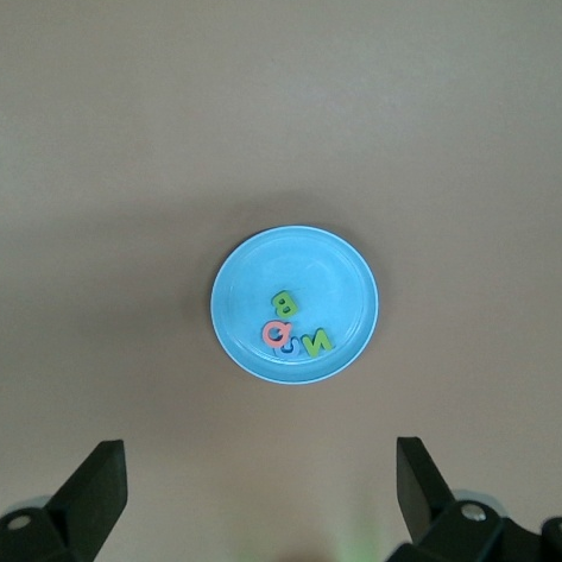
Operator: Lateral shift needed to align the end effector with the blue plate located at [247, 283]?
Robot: To be in line with the blue plate located at [247, 283], the fingertips should slide 3.8 centimeters to the left.
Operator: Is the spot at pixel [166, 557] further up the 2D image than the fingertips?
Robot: No.
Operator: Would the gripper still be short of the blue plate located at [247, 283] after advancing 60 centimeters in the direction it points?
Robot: No.
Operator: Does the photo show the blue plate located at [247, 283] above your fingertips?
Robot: Yes.
